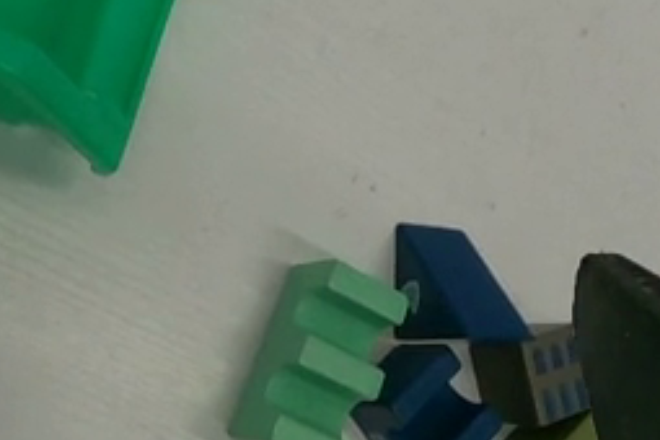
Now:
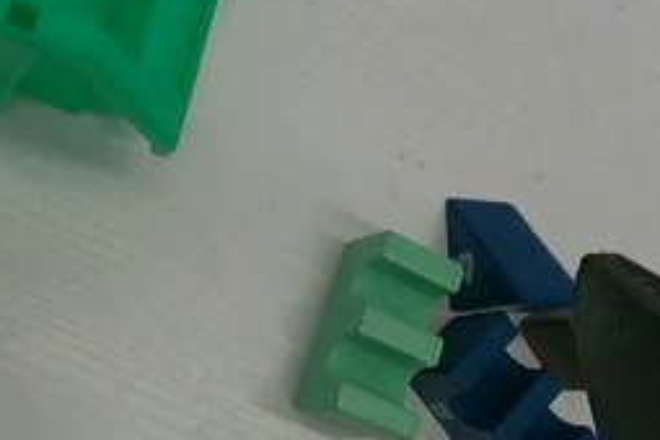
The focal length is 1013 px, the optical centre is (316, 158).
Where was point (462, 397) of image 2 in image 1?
[400, 430]
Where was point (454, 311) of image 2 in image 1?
[398, 340]
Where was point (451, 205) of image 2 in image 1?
[401, 231]
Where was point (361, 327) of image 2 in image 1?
[300, 357]
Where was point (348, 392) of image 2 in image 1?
[284, 424]
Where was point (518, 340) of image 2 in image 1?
[463, 372]
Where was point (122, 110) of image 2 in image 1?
[61, 130]
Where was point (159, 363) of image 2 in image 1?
[90, 387]
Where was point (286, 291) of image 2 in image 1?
[226, 314]
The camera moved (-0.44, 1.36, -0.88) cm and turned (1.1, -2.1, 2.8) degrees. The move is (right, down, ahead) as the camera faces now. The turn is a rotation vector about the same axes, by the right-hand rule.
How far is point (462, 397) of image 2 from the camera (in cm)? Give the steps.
Same point in image 1: (400, 430)
Lens distortion: small
With the camera's turn undone = (400, 430) rotated by (-1.1, 2.1, -2.8) degrees = (452, 447)
Disparity in y = 447 - 397 = 50 px
Pixels from centre = 447 - 158 = 289 px
Depth = (focal length * move down - pixels from centre * move ahead) / disparity = (1013 * 1.36 - 289 * (-0.88)) / 50 = (1377.68 - (-254.32)) / 50 = 1632 / 50 = 32.6 cm
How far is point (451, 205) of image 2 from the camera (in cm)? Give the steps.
Same point in image 1: (401, 231)
Lens distortion: small
With the camera's turn undone = (401, 231) rotated by (-1.1, 2.1, -2.8) degrees = (443, 246)
Disparity in y = 246 - 205 = 41 px
Pixels from centre = 246 - 158 = 88 px
Depth = (focal length * move down - pixels from centre * move ahead) / disparity = (1013 * 1.36 - 88 * (-0.88)) / 41 = (1377.68 - (-77.44)) / 41 = 1455.12 / 41 = 35.5 cm
